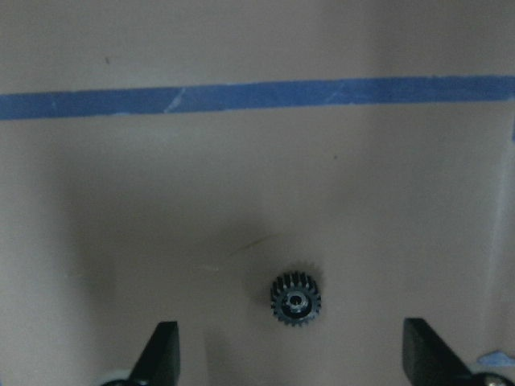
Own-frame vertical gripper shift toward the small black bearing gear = Up
